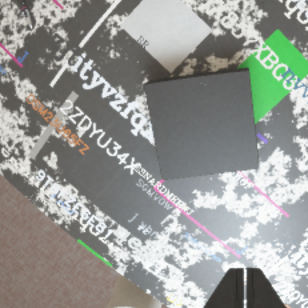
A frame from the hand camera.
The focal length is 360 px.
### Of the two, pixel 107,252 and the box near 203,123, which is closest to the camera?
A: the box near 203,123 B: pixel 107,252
A

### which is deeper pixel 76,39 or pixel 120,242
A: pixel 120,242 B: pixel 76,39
A

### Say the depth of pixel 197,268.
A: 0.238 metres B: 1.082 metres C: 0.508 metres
C

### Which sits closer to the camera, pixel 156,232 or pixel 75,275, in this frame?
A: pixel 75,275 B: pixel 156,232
B

